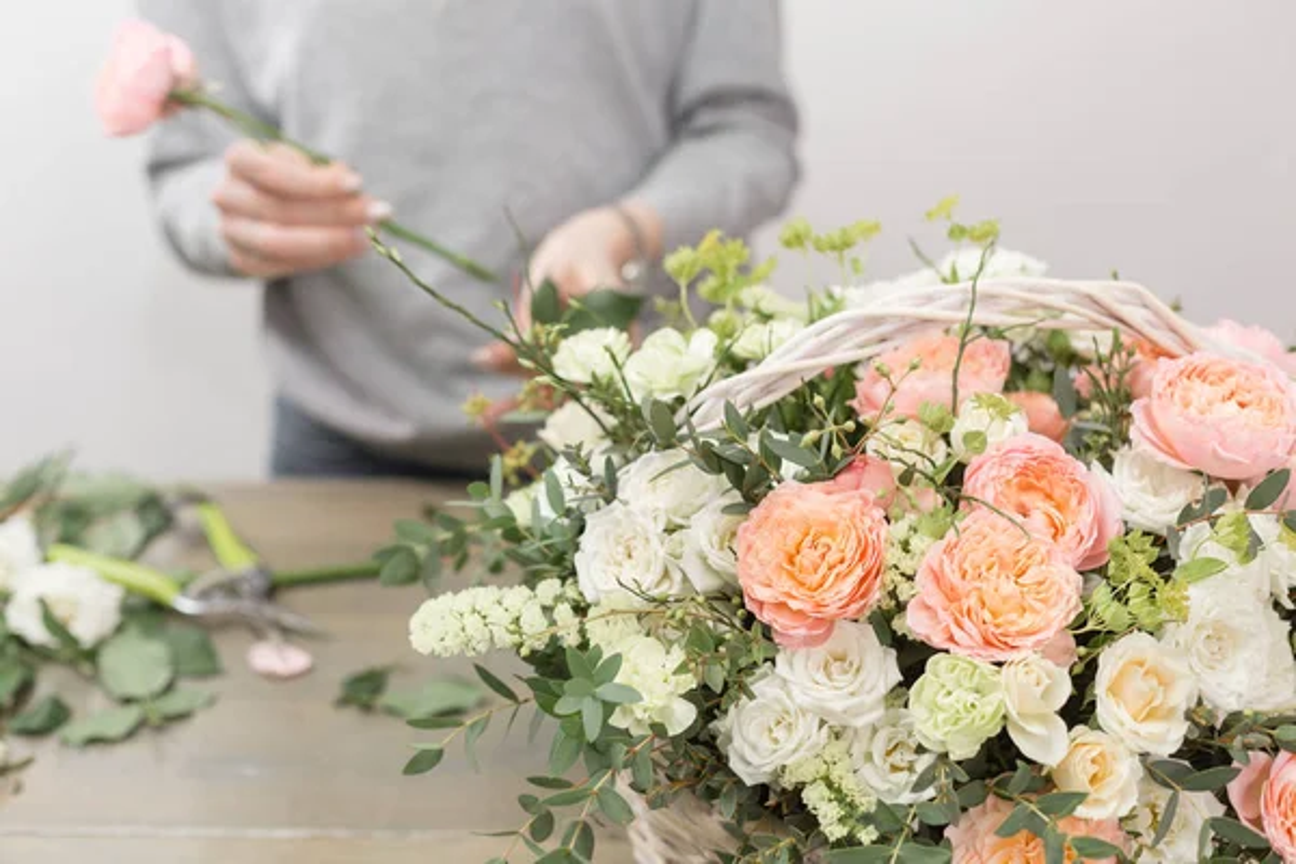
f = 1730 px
<question>For a two-finger grasp, how wide is the peach rose at x=992, y=590?
[a] 16 cm
[b] 23 cm
[c] 8 cm
[d] 11 cm</question>
<answer>c</answer>
<question>i need the depth for the woven basket handle at x=945, y=314
[a] 19 cm
[b] 83 cm
[c] 40 cm
[d] 9 cm</question>
<answer>b</answer>
<question>Estimate the distance that separates the woven basket handle at x=945, y=314 and the peach rose at x=992, y=590.
[a] 3 cm
[b] 7 cm
[c] 30 cm
[d] 14 cm</question>
<answer>d</answer>
<question>How far is the peach rose at x=992, y=590 from me, looking through this camera?
[a] 9 cm
[b] 77 cm
[c] 19 cm
[d] 38 cm</question>
<answer>b</answer>
